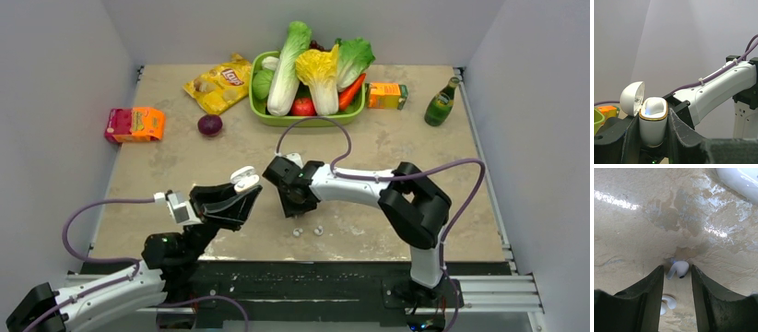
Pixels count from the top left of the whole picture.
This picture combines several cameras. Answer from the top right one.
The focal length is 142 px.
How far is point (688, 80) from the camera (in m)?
0.832
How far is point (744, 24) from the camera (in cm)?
68.3
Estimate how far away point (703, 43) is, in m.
0.784
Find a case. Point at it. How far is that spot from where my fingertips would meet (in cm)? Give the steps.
Where the fingertips would meet: pixel (654, 111), depth: about 14.8 cm
Case: pixel (652, 133), depth: about 10.4 cm
Forward = object depth - fingertip depth = 10.4 - 14.8 = -4.4 cm
Right of the fingertips: about 0.1 cm
Down from the fingertips: about 0.8 cm
Distance = sqrt(forward^2 + right^2 + down^2) = sqrt((-4.4)^2 + 0.1^2 + 0.8^2) = 4.5 cm
